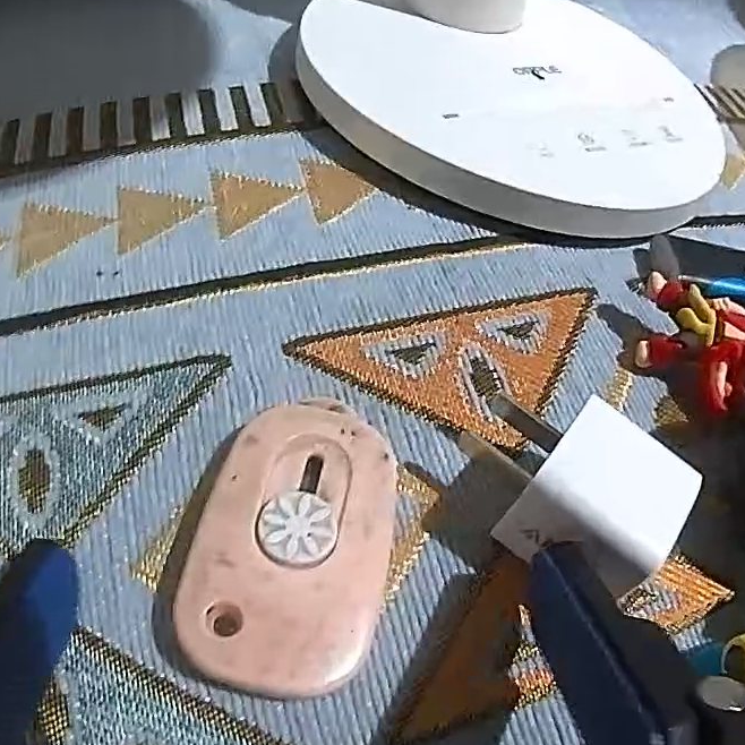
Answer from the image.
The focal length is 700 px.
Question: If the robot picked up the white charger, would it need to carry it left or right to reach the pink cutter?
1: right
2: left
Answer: 2

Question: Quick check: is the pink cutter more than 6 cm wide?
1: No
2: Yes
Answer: 1

